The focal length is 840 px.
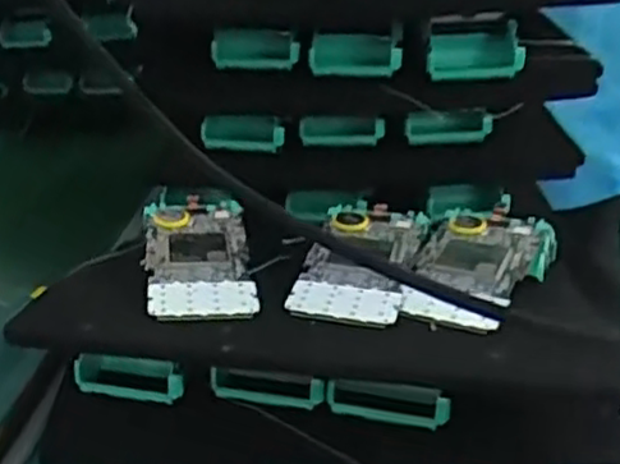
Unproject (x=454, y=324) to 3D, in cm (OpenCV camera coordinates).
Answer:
(8.3, 5.4, 49.9)

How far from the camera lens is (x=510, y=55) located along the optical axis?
0.657 metres

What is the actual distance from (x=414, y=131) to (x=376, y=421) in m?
0.292

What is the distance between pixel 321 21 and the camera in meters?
0.672

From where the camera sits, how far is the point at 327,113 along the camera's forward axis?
696 millimetres

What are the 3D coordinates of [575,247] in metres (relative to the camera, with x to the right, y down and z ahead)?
(0.384, 0.023, 1.273)

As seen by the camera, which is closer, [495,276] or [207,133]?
[495,276]

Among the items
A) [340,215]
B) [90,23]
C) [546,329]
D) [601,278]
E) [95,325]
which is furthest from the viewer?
[601,278]

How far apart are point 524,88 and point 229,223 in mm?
264

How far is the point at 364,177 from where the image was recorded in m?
0.727

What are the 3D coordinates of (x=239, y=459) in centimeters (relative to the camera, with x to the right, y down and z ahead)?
(-4.1, 13.4, 48.9)

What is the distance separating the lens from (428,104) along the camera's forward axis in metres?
0.683

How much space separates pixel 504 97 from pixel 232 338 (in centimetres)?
33.8

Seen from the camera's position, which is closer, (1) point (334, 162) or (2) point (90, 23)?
(1) point (334, 162)

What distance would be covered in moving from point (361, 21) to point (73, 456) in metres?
0.397

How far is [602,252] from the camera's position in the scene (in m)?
1.292

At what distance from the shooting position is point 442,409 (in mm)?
486

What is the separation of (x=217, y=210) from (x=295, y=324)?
14.1 centimetres

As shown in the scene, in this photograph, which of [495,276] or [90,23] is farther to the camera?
[90,23]

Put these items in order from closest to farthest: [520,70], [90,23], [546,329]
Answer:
1. [546,329]
2. [520,70]
3. [90,23]

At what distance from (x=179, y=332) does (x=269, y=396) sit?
0.077m

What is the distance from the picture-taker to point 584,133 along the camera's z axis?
1.161 meters

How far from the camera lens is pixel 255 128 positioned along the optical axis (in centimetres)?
68.9
